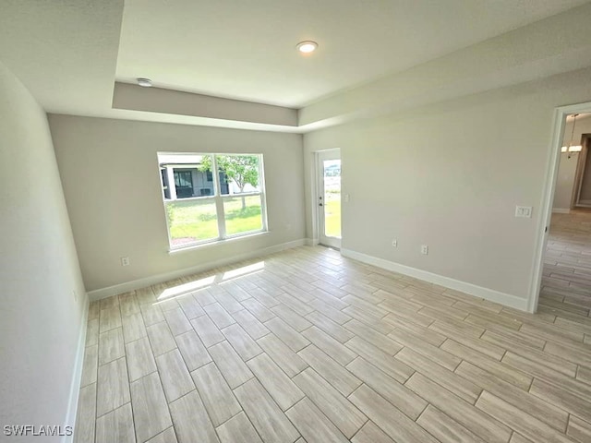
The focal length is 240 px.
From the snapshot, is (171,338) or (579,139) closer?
(171,338)

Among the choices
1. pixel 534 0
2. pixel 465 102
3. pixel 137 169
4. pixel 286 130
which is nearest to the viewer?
pixel 534 0

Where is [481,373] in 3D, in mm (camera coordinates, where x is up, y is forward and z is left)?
(-1219, 1965, -1494)

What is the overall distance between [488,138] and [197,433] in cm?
387

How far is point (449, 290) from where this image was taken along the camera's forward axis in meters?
3.31

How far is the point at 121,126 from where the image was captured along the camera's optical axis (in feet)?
11.0

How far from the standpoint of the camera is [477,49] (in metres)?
2.22

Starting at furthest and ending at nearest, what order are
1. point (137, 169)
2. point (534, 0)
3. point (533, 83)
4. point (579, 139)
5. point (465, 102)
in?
point (579, 139) > point (137, 169) > point (465, 102) > point (533, 83) > point (534, 0)

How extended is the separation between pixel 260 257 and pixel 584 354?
4259 millimetres

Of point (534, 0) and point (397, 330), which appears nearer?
point (534, 0)

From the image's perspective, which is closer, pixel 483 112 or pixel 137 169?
pixel 483 112

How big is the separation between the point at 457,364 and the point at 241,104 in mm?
4032

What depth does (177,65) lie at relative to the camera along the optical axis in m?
2.44

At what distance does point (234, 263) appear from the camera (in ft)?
15.2

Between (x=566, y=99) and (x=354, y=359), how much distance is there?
3.13m

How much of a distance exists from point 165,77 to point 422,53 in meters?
2.69

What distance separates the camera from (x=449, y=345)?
228cm

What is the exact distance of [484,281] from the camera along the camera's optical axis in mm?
3049

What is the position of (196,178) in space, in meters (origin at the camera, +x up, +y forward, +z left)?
(0.73, 4.16, 1.69)

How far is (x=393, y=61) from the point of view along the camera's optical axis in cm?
252

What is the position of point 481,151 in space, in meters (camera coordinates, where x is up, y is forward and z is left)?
(0.82, 2.87, -2.18)

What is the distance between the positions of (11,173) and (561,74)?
14.5 feet

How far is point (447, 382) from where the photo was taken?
1890 mm
